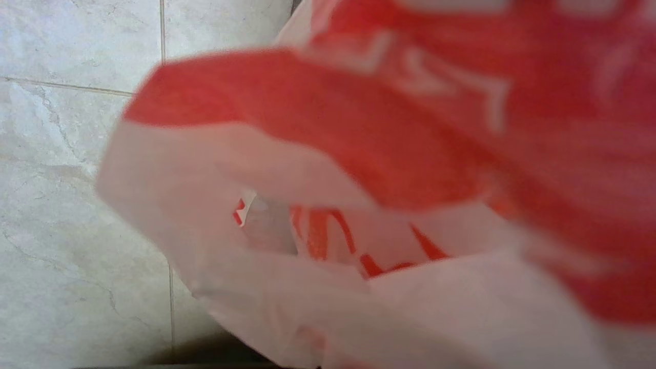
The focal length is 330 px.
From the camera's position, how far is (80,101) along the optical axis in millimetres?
269

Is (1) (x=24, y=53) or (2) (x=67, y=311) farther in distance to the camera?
(2) (x=67, y=311)

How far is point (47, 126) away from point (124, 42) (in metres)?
0.100

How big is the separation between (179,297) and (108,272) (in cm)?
8.9

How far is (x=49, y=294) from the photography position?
0.385 metres

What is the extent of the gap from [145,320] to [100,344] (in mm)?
73

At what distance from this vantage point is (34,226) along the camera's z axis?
32.7cm

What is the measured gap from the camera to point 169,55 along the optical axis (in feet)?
0.865

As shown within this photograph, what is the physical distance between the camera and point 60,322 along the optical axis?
0.413 meters

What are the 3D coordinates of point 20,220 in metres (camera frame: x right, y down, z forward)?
(-0.297, 0.031, 0.320)

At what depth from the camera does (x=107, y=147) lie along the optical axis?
297 mm

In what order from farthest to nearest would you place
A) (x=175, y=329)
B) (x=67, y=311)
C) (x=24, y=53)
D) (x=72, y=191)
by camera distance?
1. (x=175, y=329)
2. (x=67, y=311)
3. (x=72, y=191)
4. (x=24, y=53)

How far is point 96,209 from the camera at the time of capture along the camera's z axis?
0.329 m

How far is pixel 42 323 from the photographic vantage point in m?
0.409

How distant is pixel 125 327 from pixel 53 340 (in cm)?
8.7

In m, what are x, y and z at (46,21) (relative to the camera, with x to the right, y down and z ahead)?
(-0.199, -0.117, 0.235)

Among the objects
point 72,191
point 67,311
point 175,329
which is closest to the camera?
point 72,191

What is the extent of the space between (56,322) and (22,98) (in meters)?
0.299

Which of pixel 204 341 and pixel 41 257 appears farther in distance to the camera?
pixel 204 341

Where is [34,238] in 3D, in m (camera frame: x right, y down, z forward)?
(-0.298, 0.051, 0.335)

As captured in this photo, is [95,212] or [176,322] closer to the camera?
[95,212]

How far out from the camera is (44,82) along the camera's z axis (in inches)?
10.09

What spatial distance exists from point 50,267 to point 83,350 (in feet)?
0.520
